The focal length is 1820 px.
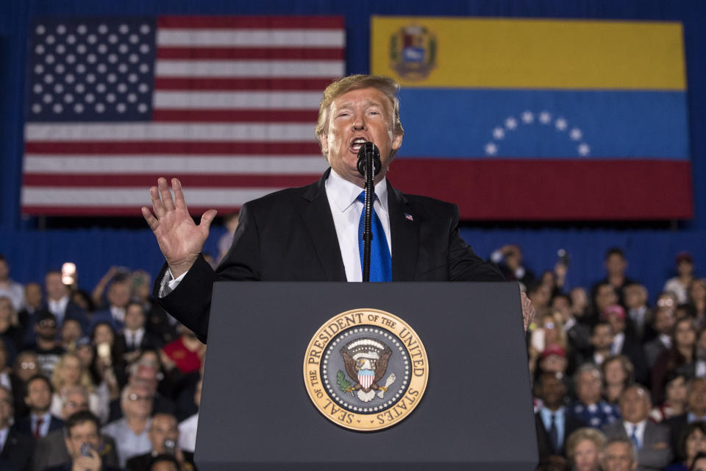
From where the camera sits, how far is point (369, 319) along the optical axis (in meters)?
2.70

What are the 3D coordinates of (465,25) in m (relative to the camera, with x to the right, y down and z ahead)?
(1.28, -2.40, 20.77)

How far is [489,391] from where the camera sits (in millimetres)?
2699

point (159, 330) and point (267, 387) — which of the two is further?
point (159, 330)

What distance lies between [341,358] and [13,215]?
62.0ft

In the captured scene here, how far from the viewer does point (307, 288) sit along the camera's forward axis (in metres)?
2.75

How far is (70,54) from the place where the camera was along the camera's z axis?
2052cm

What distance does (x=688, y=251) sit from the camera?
2009cm

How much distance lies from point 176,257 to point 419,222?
0.69m

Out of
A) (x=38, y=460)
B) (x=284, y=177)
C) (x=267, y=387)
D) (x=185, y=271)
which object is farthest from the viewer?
(x=284, y=177)

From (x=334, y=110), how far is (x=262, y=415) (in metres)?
1.54

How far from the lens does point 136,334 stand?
13.2m

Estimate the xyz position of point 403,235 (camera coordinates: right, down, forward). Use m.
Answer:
(0.10, 0.00, 3.73)

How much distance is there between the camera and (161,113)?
2033 cm

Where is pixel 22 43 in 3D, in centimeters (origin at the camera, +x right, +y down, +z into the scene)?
(-394, -228, 2166)

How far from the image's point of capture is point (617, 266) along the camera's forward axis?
56.1 ft

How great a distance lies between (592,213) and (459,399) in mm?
18055

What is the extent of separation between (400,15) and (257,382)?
61.7 feet

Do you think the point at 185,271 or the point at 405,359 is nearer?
the point at 405,359

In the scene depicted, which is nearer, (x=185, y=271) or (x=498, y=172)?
(x=185, y=271)

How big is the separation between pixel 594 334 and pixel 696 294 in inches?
90.7

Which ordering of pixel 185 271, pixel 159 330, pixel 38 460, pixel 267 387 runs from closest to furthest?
pixel 267 387 → pixel 185 271 → pixel 38 460 → pixel 159 330

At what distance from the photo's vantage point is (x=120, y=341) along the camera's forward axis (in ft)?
42.5
